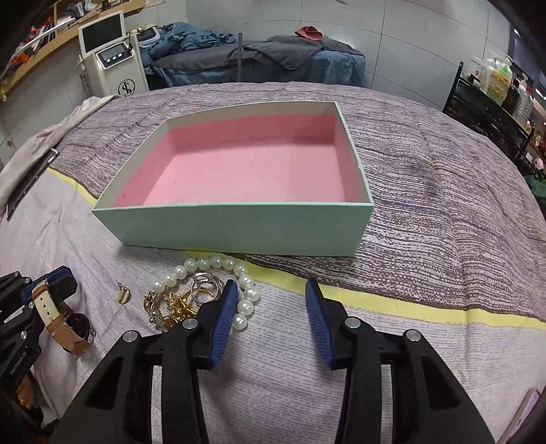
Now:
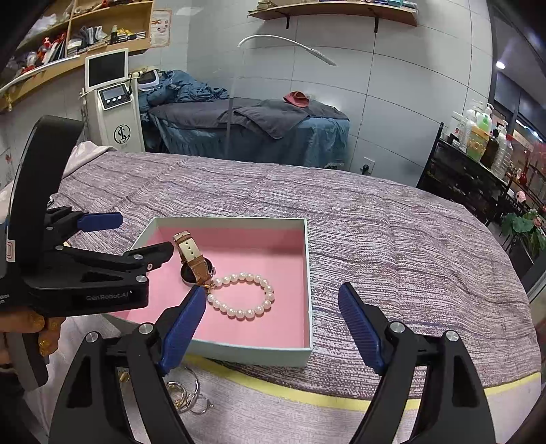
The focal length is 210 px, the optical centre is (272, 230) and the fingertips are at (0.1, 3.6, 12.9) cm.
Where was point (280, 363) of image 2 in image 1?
[323, 253]
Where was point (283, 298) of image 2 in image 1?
[318, 180]
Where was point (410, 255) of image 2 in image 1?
[446, 158]
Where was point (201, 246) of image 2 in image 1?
[218, 143]
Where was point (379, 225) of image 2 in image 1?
[410, 128]
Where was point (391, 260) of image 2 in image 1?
[428, 158]
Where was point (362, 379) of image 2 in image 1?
[422, 276]
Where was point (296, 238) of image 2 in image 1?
[326, 123]
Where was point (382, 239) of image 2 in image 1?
[415, 140]
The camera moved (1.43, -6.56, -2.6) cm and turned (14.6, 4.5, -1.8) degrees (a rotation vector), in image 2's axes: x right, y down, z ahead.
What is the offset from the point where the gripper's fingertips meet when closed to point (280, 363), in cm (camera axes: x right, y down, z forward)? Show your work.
In image 1: (323, 253)
Lens distortion: too large to triangulate
Depth ≈ 14.5 cm
Right of the camera ≈ 0.6 cm
Down from the camera ≈ 10.8 cm
Offset = (right, down, depth) − fingertips = (0.6, 10.8, 14.5) − (0.1, 3.6, 12.9) = (0.5, 7.2, 1.6) cm
Would the fingertips close on that exact spot? no
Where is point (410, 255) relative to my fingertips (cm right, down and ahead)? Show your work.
In image 1: (446, 158)
Lens distortion: too large to triangulate
Depth ≈ 24.0 cm
Right of the camera ≈ 18.7 cm
Down from the camera ≈ 3.5 cm
Offset = (right, down, depth) − fingertips = (18.7, 3.5, 24.0) − (0.1, 3.6, 12.9) = (18.6, -0.1, 11.1) cm
Would the fingertips close on that exact spot? no
